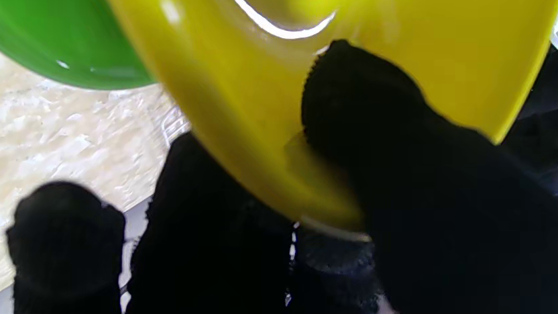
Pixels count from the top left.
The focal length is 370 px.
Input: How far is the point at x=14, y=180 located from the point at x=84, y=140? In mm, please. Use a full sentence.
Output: The point at x=14, y=180 and the point at x=84, y=140 sit about 60 mm from each other.
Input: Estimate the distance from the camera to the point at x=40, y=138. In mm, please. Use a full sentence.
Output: The point at x=40, y=138 lies at roughly 233 mm from the camera.
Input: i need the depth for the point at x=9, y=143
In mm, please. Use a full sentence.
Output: From the viewpoint of this photo, the point at x=9, y=143 is 211 mm away.
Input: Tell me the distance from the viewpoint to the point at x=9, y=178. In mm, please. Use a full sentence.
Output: The image puts the point at x=9, y=178 at a depth of 238 mm.
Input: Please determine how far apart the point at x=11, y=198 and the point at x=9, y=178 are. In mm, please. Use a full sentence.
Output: The point at x=9, y=178 lies at a distance from the point at x=11, y=198 of about 29 mm.
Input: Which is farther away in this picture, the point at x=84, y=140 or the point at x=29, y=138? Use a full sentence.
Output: Out of the point at x=84, y=140 and the point at x=29, y=138, the one further from the camera is the point at x=84, y=140.
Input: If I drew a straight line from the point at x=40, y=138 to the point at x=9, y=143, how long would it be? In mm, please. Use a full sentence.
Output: In the real scene, the point at x=40, y=138 and the point at x=9, y=143 are separated by 23 mm, point to point.
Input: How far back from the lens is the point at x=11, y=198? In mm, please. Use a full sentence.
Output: In this image, the depth of the point at x=11, y=198 is roughly 257 mm.
